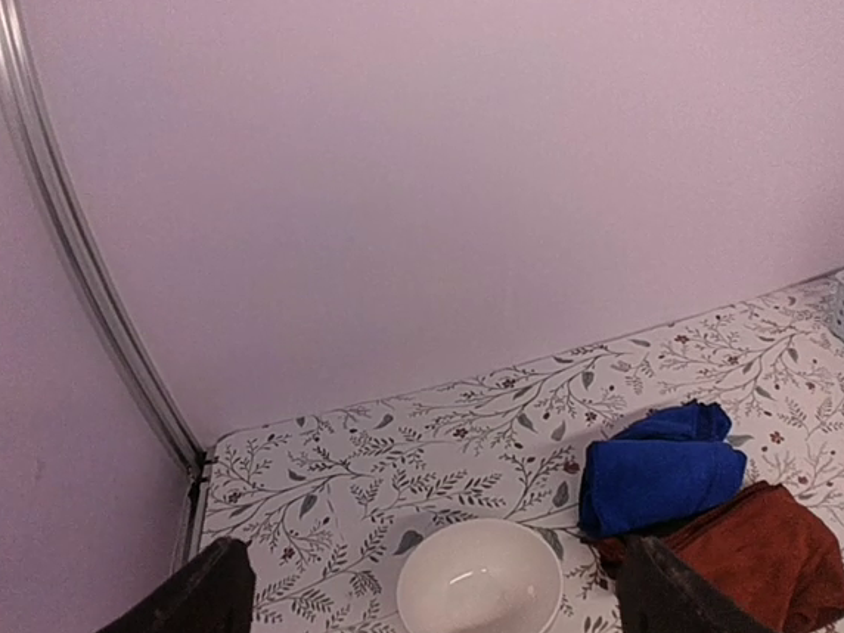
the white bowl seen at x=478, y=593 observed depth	358 mm
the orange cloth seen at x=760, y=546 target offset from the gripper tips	Right: 245 mm, then down: 198 mm, then forward: 131 mm
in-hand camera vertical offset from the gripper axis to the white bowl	Down: 267 mm
